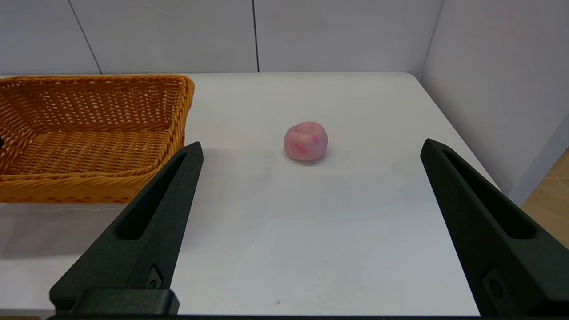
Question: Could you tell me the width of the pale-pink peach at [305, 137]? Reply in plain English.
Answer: About 61 mm, judging by the image.

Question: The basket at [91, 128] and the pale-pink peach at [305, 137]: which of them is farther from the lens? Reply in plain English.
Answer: It's the basket.

